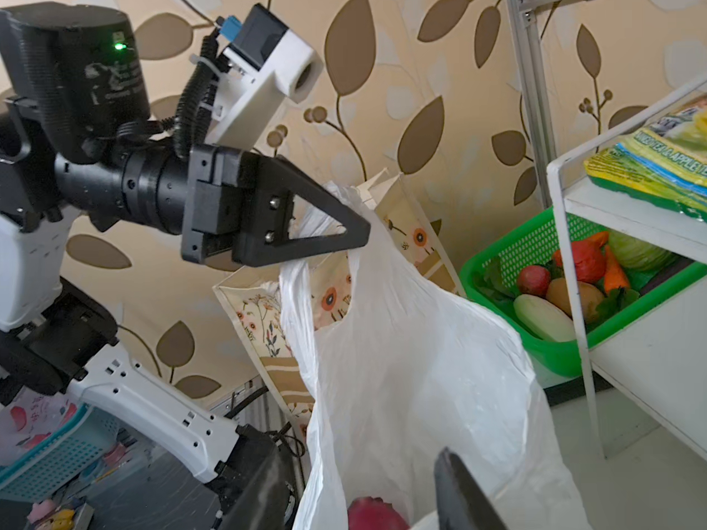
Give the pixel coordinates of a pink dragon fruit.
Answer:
[372, 522]

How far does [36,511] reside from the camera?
2.479ft

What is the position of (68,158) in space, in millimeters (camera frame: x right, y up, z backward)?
(-176, 62, -234)

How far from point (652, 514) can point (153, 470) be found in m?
0.802

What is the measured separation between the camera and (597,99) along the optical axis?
0.659 metres

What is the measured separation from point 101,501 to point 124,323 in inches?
13.11

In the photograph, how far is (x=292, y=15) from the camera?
2.006 ft

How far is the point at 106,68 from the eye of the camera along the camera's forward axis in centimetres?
21.3

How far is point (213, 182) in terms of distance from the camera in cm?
21.3

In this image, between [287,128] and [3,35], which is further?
[287,128]

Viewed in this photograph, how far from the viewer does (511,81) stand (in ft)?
2.503

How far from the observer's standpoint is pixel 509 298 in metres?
0.644

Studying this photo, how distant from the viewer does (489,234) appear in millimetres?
882

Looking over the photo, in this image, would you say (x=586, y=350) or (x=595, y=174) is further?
(x=586, y=350)

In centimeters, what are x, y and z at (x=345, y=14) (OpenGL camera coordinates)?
(-1.3, 40.1, -63.3)

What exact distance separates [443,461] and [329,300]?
1.344ft

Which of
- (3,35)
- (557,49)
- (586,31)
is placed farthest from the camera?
(557,49)

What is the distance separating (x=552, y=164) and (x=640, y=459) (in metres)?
0.360
